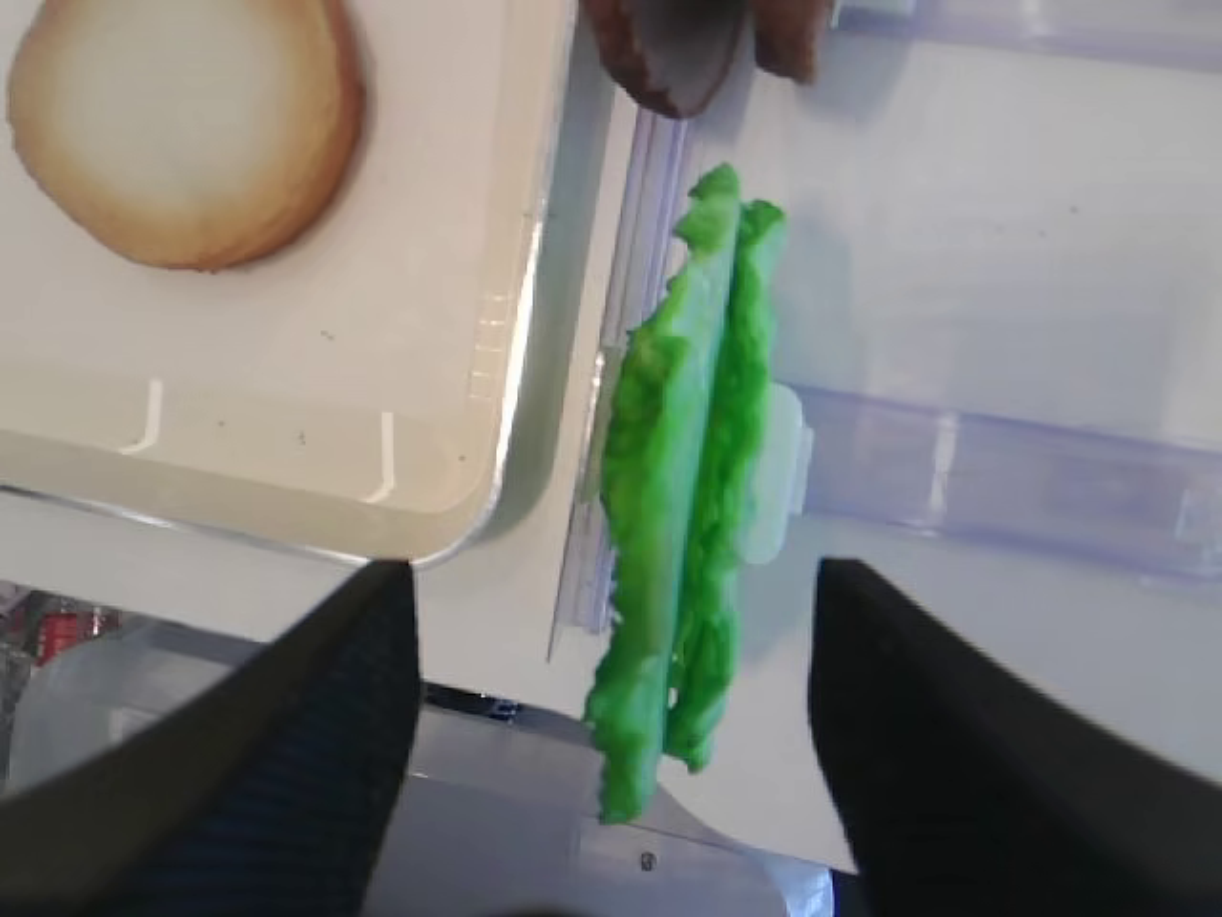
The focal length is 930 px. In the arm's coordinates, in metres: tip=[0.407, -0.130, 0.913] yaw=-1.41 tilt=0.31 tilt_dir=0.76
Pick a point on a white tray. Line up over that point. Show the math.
White tray: at (316, 396)
Spot straight below the gripper: (618, 610)
Offset right in the picture ≈ -0.111 m
Offset up in the picture ≈ 0.015 m
Picture right, in the arm's axes = (cos(yaw), sin(yaw)) = (cos(-1.41), sin(-1.41)) = (0.160, -0.987)
Picture up, in the arm's axes = (-sin(yaw), cos(yaw)) = (0.987, 0.160)
Move = offset right × picture right + offset up × picture up = -0.111 × (0.160, -0.987) + 0.015 × (0.987, 0.160) = (-0.003, 0.112) m
Goal = tip + move = (0.407, -0.130) + (-0.003, 0.112) = (0.404, -0.018) m
Distance to move = √((-0.003)² + 0.112²) = 0.112 m
Lined up to begin with (within 0.02 m)? 0.112 ≥ 0.02, so no
